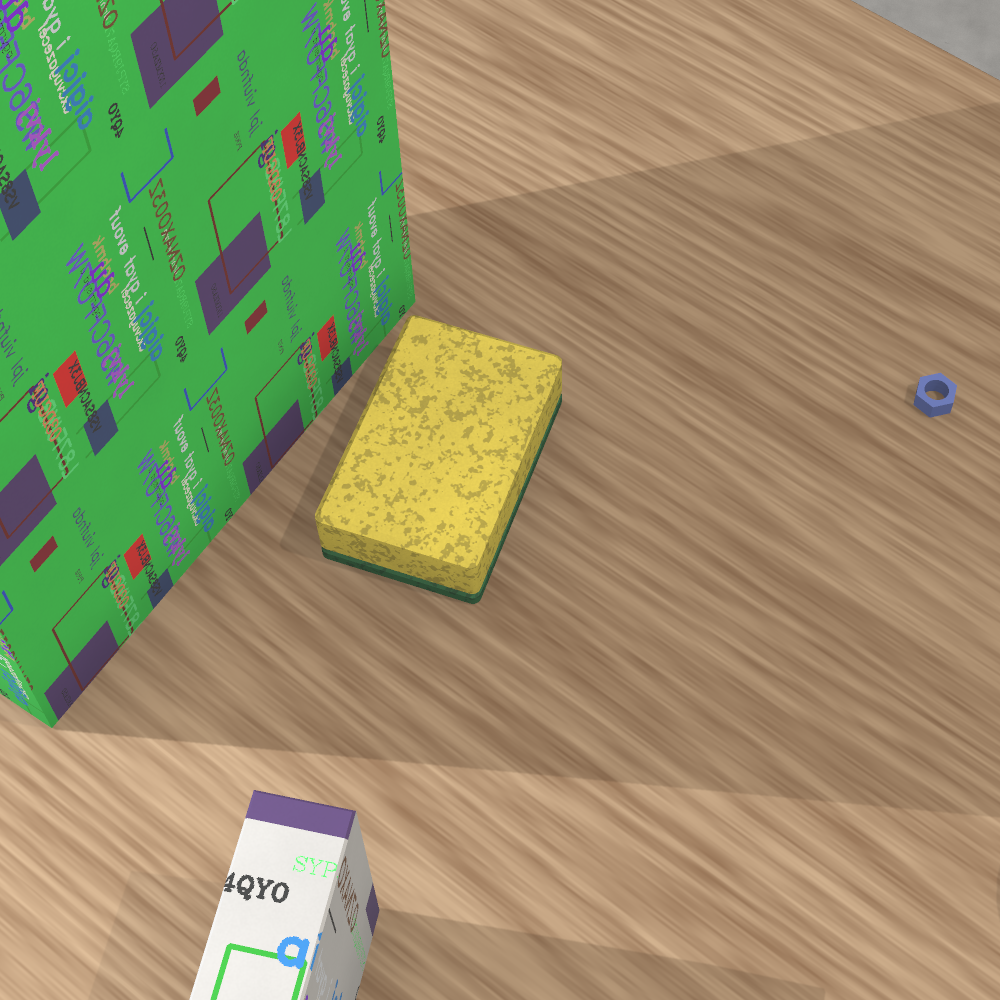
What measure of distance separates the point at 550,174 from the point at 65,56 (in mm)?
302

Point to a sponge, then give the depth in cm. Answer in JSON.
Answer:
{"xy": [441, 459], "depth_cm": 64.4}

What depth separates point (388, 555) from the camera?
638 millimetres

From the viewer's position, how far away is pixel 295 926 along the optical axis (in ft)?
1.670

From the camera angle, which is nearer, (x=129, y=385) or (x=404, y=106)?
(x=129, y=385)

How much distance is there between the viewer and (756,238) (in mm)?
721

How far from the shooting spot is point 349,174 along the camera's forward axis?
616mm

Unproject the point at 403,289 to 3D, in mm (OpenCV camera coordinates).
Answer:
(-34, -74, 695)

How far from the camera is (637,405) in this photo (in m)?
0.686

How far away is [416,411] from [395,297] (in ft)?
0.189

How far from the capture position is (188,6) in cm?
49.6

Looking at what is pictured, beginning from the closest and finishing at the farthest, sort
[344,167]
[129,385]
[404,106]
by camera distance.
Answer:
[129,385] < [344,167] < [404,106]

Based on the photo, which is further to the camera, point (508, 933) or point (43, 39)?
point (508, 933)

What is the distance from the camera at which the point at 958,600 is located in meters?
0.645

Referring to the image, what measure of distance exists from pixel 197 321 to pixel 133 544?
79mm

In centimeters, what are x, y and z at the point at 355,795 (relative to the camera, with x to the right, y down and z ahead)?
(-4.5, 9.2, 61.5)

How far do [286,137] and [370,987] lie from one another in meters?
0.250

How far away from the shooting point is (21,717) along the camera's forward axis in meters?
0.631
